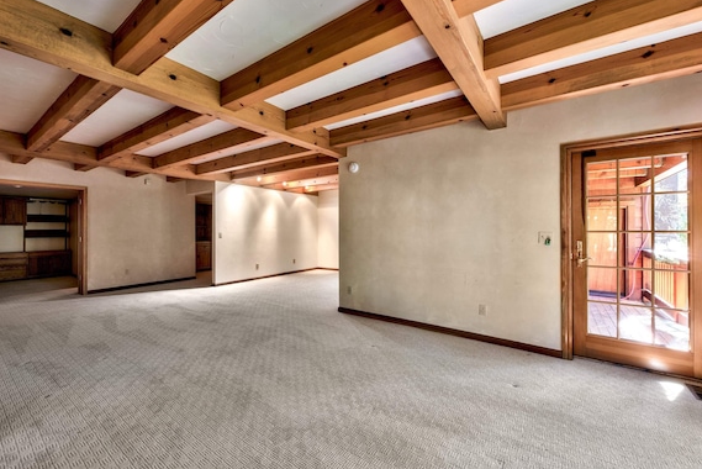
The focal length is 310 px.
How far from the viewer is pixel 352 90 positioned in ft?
9.27

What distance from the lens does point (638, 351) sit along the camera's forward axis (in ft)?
9.30

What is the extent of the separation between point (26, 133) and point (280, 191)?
4.83 m

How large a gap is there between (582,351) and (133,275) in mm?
7461

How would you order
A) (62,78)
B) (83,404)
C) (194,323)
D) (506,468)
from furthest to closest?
(194,323) > (62,78) > (83,404) > (506,468)

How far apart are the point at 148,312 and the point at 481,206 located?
4.64m

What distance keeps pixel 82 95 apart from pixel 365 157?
3.03 metres

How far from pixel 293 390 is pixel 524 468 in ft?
4.83

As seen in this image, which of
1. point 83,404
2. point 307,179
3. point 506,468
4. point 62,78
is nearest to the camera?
point 506,468

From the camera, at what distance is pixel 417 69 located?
246cm

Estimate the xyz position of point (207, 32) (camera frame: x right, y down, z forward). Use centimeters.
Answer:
(-94, -131, 192)

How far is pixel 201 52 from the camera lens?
216cm

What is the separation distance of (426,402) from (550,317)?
1657 millimetres

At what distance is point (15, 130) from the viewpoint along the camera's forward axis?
3745 mm

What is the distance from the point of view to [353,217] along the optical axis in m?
4.40

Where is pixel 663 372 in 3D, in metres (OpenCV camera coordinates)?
(2.56, 1.13, 2.74)

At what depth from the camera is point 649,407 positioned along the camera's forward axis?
2.24 meters

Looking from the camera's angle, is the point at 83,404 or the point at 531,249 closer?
the point at 83,404

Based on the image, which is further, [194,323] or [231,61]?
[194,323]

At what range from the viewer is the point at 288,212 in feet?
27.1

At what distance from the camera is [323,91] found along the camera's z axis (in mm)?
2872

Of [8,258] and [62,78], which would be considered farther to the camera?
[8,258]

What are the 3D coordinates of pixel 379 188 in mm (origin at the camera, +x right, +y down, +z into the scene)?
(357, -624, 4133)
